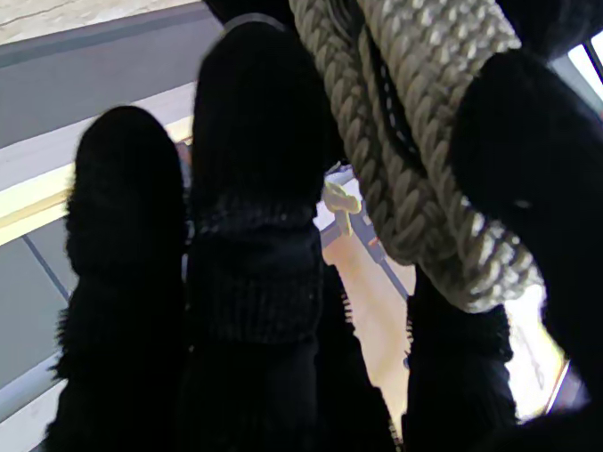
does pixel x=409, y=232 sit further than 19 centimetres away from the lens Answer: nope
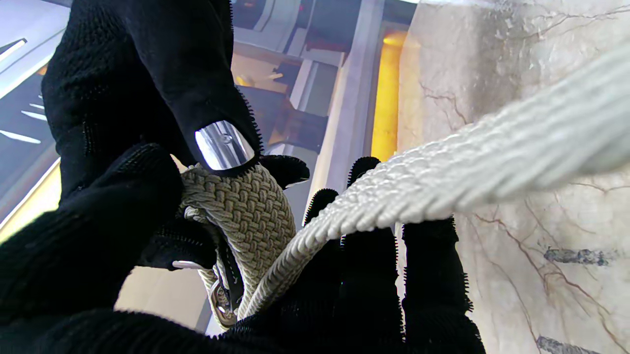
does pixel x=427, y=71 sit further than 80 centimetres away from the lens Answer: nope
